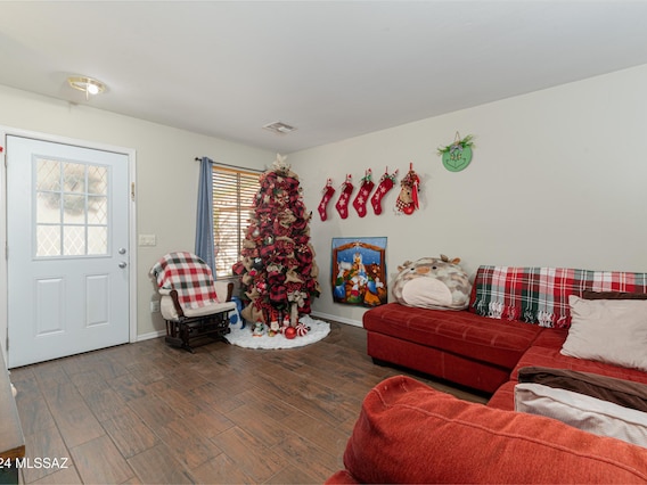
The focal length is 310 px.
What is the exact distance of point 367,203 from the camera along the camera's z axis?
3.96 meters

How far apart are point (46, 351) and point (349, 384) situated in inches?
110

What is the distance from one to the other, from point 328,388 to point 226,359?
1132 millimetres

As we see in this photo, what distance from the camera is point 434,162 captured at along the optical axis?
132 inches

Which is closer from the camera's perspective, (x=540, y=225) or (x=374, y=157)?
(x=540, y=225)

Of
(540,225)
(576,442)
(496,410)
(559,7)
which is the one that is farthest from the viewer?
(540,225)

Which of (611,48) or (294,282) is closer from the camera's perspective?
(611,48)

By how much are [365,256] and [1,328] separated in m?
3.51

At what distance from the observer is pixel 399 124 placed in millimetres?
3613

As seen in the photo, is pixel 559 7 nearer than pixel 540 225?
Yes

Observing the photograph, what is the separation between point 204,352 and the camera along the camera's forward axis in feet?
10.4

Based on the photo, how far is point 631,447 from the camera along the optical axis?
42 centimetres

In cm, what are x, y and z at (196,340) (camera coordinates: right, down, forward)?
(-139, 108, 351)

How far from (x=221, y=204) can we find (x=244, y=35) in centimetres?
250

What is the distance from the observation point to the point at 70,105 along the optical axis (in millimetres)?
3109

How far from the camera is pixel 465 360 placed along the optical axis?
2232 mm

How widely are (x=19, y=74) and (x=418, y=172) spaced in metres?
3.63

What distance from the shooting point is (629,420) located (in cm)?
53

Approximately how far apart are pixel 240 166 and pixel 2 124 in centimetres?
228

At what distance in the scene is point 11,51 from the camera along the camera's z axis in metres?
2.28

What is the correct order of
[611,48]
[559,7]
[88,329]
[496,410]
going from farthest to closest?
[88,329]
[611,48]
[559,7]
[496,410]

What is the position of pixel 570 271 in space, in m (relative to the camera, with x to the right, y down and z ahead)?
(1.94, 0.23, 2.40)

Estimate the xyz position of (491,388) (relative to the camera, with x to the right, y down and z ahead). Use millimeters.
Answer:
(1149, 997, 2098)
